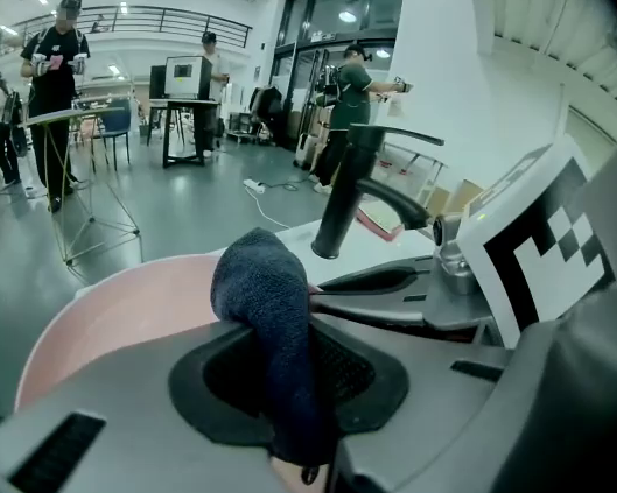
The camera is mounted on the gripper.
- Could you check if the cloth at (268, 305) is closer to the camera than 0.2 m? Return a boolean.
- true
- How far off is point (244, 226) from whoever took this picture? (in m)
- 1.09 m
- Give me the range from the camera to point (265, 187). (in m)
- 1.66 m
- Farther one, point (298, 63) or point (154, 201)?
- point (298, 63)
